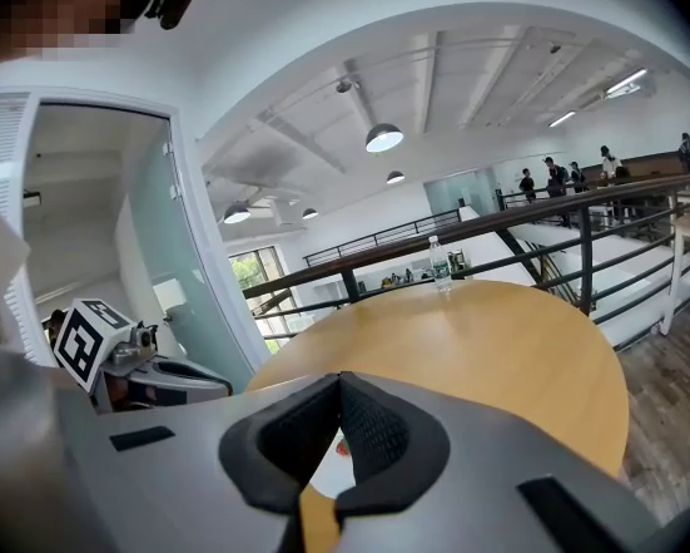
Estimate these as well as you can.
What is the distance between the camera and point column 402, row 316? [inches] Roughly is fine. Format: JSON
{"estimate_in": 28}

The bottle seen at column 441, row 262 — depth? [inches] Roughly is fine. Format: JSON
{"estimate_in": 28}

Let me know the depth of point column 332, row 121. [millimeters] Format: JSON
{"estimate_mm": 3391}

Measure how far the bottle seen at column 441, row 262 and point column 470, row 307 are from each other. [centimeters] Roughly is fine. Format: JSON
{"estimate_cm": 22}

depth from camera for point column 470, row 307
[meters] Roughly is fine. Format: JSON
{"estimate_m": 0.57}

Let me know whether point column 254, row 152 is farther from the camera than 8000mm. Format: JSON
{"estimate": false}

